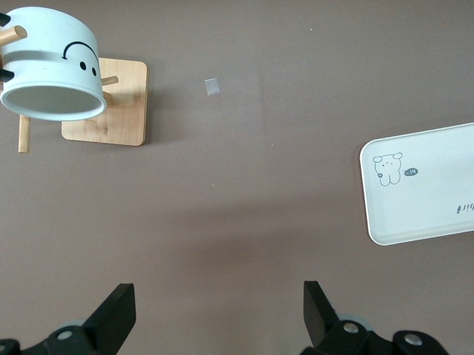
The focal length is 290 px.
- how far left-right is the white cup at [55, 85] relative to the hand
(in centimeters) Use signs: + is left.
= 16
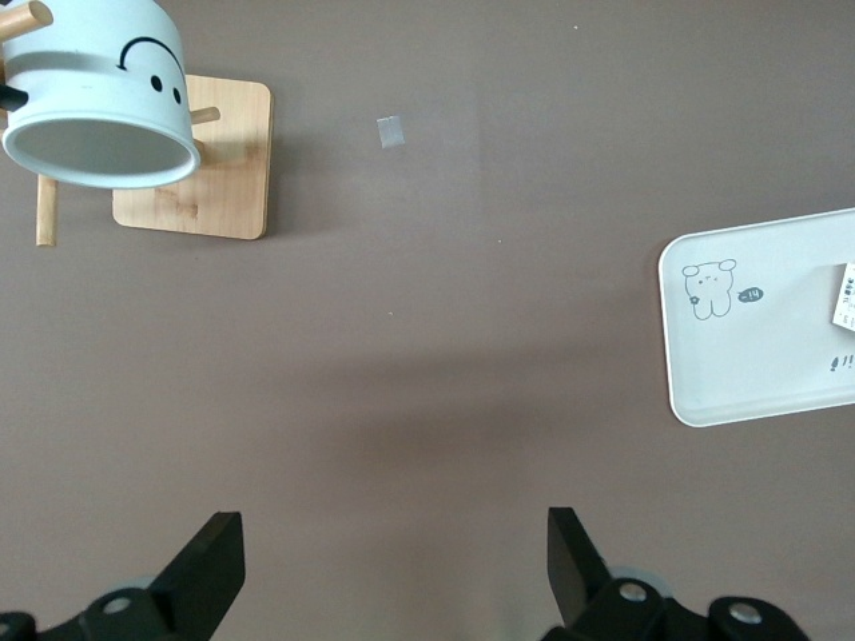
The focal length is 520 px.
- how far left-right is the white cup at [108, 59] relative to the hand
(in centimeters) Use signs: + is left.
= 16
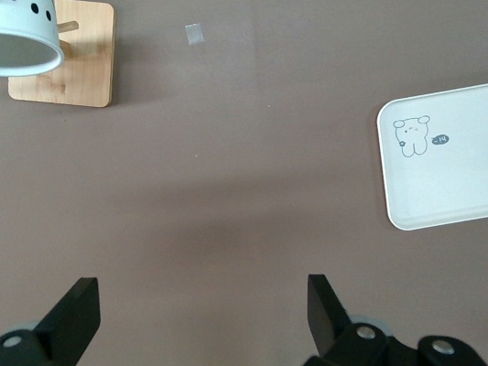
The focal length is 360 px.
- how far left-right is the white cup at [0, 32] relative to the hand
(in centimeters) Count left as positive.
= 16
